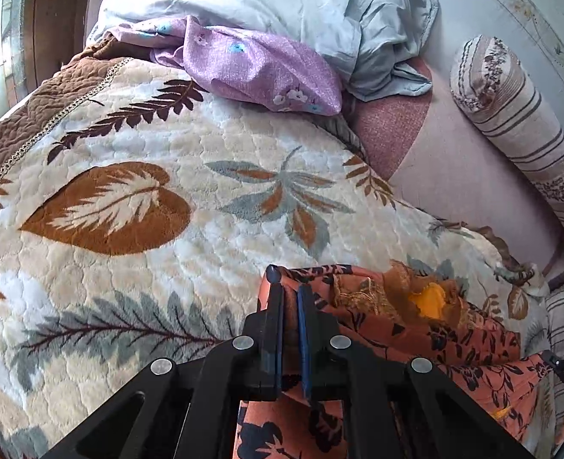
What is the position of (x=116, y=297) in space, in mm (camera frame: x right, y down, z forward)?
(-129, 53, 171)

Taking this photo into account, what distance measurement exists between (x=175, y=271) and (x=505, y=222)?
24.49 inches

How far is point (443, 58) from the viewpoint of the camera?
43.6cm

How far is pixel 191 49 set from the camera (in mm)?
265

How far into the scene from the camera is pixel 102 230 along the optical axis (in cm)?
19.3

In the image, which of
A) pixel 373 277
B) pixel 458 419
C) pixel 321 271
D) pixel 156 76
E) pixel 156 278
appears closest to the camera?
pixel 458 419

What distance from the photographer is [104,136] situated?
240 millimetres

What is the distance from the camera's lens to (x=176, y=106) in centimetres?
30.1

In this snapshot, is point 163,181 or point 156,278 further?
point 163,181

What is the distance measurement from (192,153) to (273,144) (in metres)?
0.106

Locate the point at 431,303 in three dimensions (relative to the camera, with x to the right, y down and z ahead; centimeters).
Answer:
(18.3, 9.1, 27.8)

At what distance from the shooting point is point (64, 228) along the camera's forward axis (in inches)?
6.95

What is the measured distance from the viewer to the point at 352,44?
29.5 centimetres

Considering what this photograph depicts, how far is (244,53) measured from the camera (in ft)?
0.897

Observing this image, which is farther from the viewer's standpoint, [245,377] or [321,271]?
[321,271]

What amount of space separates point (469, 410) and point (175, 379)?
0.084 meters

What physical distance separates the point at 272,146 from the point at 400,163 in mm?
230

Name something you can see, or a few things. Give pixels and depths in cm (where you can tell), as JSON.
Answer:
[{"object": "purple cloth", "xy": [258, 64], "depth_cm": 26.6}, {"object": "striped bolster pillow", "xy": [540, 150]}, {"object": "orange flowered cloth", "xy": [399, 335], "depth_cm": 20.3}]
